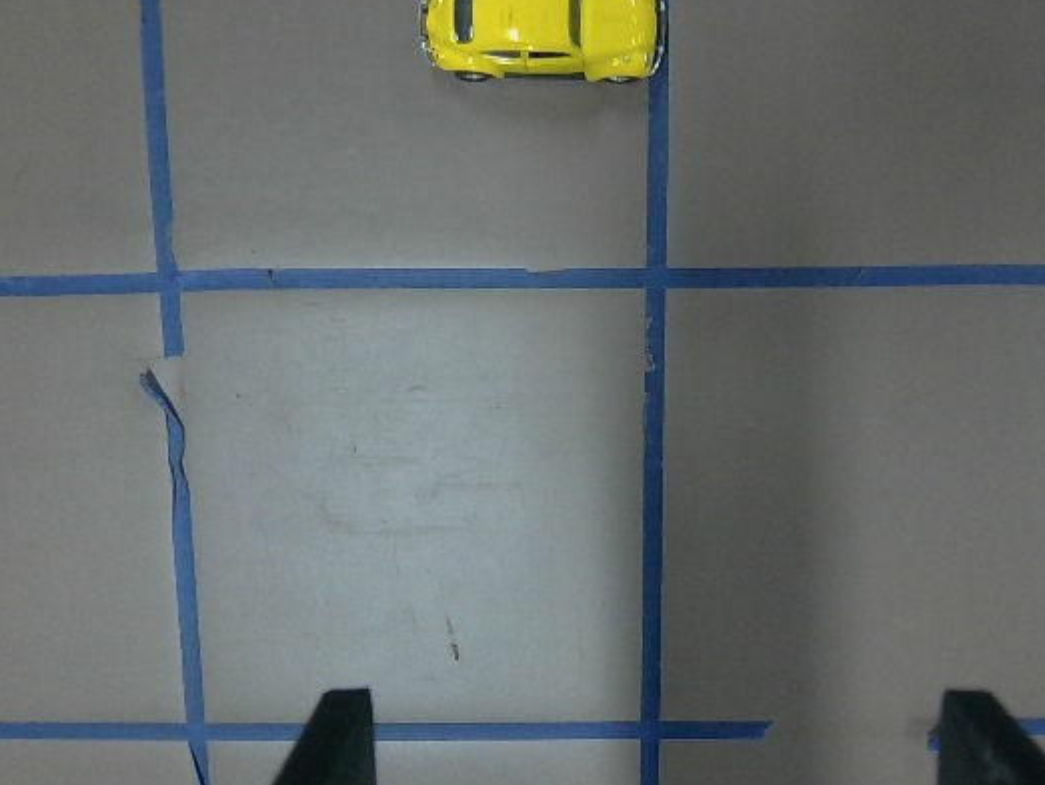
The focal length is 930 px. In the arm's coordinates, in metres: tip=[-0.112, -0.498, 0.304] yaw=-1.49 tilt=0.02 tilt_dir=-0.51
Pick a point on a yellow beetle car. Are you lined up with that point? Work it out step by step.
Yellow beetle car: pixel (495, 25)
Spot straight below the gripper: (601, 433)
Gap right in the image ≈ -0.045 m
Gap up in the image ≈ 0.190 m
Image right, in the arm's axes = (cos(yaw), sin(yaw)) = (cos(-1.49), sin(-1.49)) = (0.081, -0.997)
Image up, in the arm's axes = (-sin(yaw), cos(yaw)) = (0.997, 0.081)
Move = gap right × image right + gap up × image up = -0.045 × (0.081, -0.997) + 0.190 × (0.997, 0.081) = (0.186, 0.060) m
New position = tip + move = (-0.112, -0.498) + (0.186, 0.060) = (0.074, -0.438) m
Distance to move = √(0.186² + 0.060²) = 0.195 m
Lined up (within 0.02 m)? 0.195 ≥ 0.02, so no
